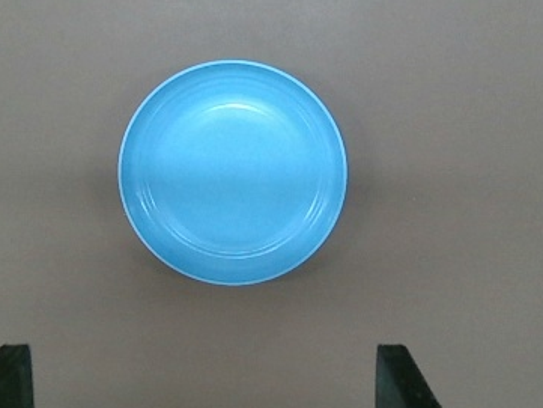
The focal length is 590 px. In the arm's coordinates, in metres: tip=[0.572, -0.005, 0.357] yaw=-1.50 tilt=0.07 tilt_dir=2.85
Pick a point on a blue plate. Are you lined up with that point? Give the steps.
Blue plate: at (233, 172)
Spot straight below the gripper: (240, 145)
Offset right in the picture ~ -0.007 m
Offset up in the picture ~ -0.025 m
Picture right, in the arm's axes = (cos(yaw), sin(yaw)) = (cos(-1.50), sin(-1.50)) = (0.071, -0.997)
Picture up, in the arm's axes = (-sin(yaw), cos(yaw)) = (0.997, 0.071)
Move = offset right * picture right + offset up * picture up = -0.007 * (0.071, -0.997) + (-0.025) * (0.997, 0.071) = (-0.025, 0.005) m
Target = tip + move = (0.572, -0.005) + (-0.025, 0.005) = (0.547, 0.000) m
Distance to move = sqrt((-0.025)**2 + 0.005**2) = 0.025 m
Lined up (within 0.02 m)? 0.025 >= 0.02, so no
